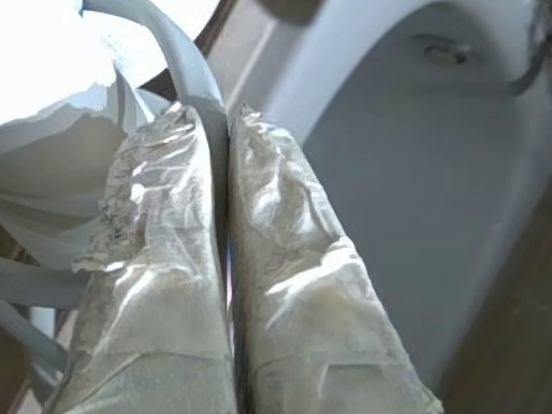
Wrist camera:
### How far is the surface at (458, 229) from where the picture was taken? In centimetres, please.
Estimated at 109.5 centimetres.

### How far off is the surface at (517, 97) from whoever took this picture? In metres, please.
Its depth is about 0.976 metres.

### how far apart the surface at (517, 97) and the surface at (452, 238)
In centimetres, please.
20.9 centimetres

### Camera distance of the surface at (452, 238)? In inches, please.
That's 42.8 inches.

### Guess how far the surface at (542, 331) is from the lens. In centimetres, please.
Somewhere near 120.6 centimetres.

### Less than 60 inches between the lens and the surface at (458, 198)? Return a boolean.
True

